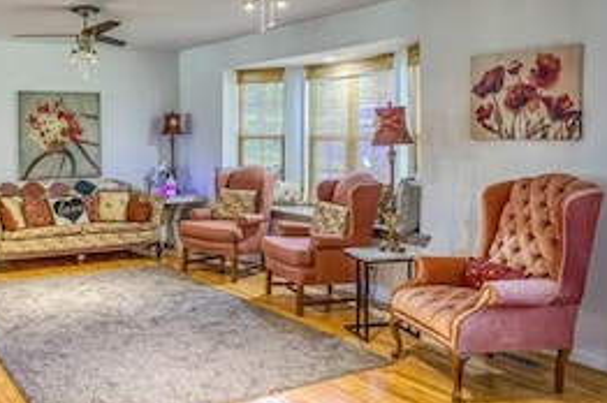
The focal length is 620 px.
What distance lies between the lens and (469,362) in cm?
420

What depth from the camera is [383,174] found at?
5.77 metres

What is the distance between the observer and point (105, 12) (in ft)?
16.2

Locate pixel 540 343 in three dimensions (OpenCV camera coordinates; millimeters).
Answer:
(1148, 713, 3657)

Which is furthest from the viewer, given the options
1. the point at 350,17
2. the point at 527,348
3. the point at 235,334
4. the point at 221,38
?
the point at 221,38

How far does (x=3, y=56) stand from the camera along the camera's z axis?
621 centimetres

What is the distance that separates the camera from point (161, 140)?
7.58 metres

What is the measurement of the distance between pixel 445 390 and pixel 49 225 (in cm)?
408

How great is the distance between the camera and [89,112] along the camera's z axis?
6.92 meters

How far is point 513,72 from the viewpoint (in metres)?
4.40

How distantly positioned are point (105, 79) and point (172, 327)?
3.82m

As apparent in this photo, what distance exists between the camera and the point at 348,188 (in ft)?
16.8

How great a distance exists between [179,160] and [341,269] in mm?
3335

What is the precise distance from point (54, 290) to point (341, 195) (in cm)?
254

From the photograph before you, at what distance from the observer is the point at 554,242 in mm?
3833

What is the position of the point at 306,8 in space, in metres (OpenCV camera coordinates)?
(-0.01, -1.61, 5.23)

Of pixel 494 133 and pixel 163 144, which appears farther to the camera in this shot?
pixel 163 144

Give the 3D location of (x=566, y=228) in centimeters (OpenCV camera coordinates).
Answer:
(128, 12, 364)

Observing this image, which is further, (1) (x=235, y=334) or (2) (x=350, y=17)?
(2) (x=350, y=17)

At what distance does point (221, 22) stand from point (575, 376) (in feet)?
12.5

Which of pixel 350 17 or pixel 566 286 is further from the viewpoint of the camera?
pixel 350 17

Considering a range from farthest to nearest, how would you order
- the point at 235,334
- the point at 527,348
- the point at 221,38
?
the point at 221,38
the point at 235,334
the point at 527,348

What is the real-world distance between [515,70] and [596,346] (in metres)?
1.71
